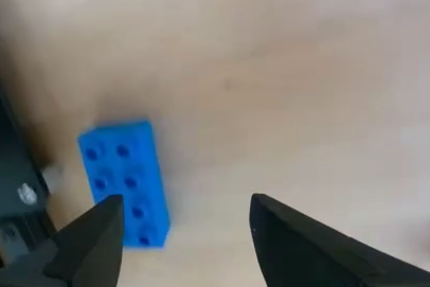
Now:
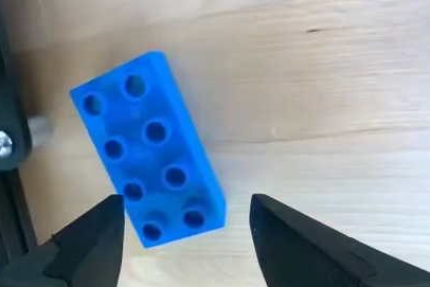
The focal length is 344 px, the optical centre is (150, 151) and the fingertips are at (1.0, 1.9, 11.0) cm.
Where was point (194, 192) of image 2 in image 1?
[146, 223]
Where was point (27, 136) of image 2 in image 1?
[43, 184]
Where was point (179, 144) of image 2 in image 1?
[142, 191]
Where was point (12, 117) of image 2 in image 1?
[30, 173]
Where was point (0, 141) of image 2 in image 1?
[26, 190]
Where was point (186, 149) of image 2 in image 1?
[146, 195]
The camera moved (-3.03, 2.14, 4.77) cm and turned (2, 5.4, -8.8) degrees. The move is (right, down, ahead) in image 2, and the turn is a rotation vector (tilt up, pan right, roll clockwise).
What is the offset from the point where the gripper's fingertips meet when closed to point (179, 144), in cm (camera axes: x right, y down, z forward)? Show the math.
Same point in image 1: (142, 191)
Lens distortion: small
Corrected for the turn = (142, 191) rotated by (-2, -5.4, 8.8) degrees = (102, 199)
Parallax in x = 102 - 179 = -77 px
Pixels from centre = 102 - 150 = -48 px
Depth = (focal length * move right - pixels from centre * move ahead) / parallax = (344 * (-3.03) - (-48) * 4.77) / (-77) = (-1042.32 - (-228.96)) / (-77) = -813.36 / (-77) = 10.6 cm
Right of the camera = (x - centre x) * depth / focal length = (179 - 150) * 10.6 / 344 = 0.9 cm
Down from the camera = (y - centre y) * depth / focal length = (144 - 151) * 10.6 / 344 = -0.2 cm
Offset = (right, down, depth) - fingertips = (0.9, -0.2, 10.6) - (1.0, 1.9, 11.0) = (-0.1, -2.1, -0.4) cm
If I closed now, would that point be between the fingertips? no
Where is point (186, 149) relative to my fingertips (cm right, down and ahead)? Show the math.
Same point in image 1: (146, 195)
Lens distortion: small
Corrected for the turn = (146, 195) rotated by (-2, -5.4, 8.8) degrees = (106, 204)
Parallax in x = 106 - 186 = -80 px
Pixels from centre = 106 - 150 = -44 px
Depth = (focal length * move right - pixels from centre * move ahead) / parallax = (344 * (-3.03) - (-44) * 4.77) / (-80) = (-1042.32 - (-209.88)) / (-80) = -832.44 / (-80) = 10.4 cm
Right of the camera = (x - centre x) * depth / focal length = (186 - 150) * 10.4 / 344 = 1.1 cm
Down from the camera = (y - centre y) * depth / focal length = (149 - 151) * 10.4 / 344 = -0.1 cm
Offset = (right, down, depth) - fingertips = (1.1, -0.1, 10.4) - (1.0, 1.9, 11.0) = (0.1, -2.0, -0.6) cm
If I closed now, would that point be between the fingertips? no
